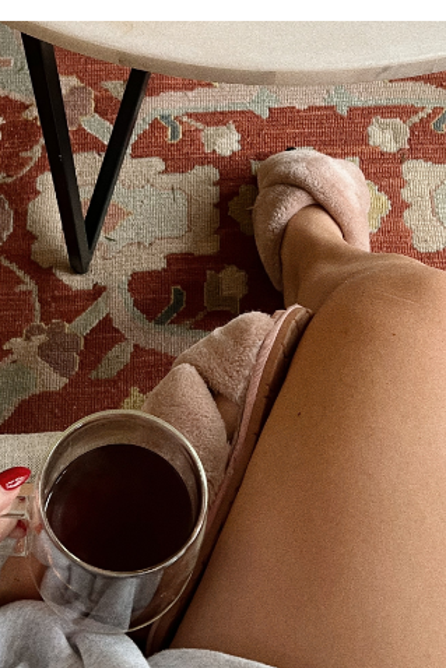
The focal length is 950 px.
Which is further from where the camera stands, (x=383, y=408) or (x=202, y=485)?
(x=383, y=408)

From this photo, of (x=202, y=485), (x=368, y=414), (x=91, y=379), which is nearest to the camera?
(x=202, y=485)

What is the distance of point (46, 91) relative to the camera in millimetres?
748

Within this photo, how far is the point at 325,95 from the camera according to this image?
1070 mm

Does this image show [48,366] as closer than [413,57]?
No

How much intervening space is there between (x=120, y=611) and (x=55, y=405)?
47cm

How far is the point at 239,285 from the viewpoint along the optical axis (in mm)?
991

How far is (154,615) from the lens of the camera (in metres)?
0.50

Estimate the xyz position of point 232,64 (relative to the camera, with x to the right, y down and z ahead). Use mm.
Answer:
(6, -168, 587)

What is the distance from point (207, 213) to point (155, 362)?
0.18 m

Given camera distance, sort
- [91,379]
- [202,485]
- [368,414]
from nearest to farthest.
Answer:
[202,485], [368,414], [91,379]

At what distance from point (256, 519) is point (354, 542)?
0.06 metres

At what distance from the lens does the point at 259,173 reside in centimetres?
101

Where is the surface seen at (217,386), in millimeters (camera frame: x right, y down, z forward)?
(-4, 35, 645)

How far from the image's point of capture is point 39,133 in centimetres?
104

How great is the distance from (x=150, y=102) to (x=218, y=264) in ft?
0.69

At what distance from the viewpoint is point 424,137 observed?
3.46 ft

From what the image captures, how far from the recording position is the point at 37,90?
2.47 ft

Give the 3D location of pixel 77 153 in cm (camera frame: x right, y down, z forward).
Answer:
(-16, -20, 103)

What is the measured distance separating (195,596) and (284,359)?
0.17 meters

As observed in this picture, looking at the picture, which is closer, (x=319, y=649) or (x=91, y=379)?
(x=319, y=649)

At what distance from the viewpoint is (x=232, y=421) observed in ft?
2.09

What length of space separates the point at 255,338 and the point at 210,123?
18.5 inches
